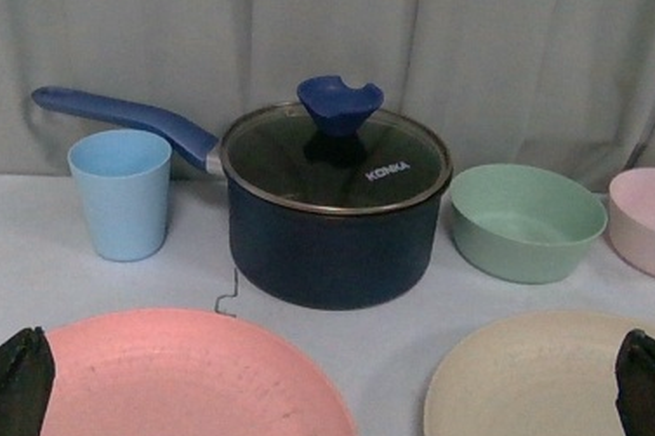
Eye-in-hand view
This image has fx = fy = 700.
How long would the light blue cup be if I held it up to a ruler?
around 4.0 in

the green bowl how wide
around 4.5 in

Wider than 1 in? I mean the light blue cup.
yes

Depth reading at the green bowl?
around 23.2 in

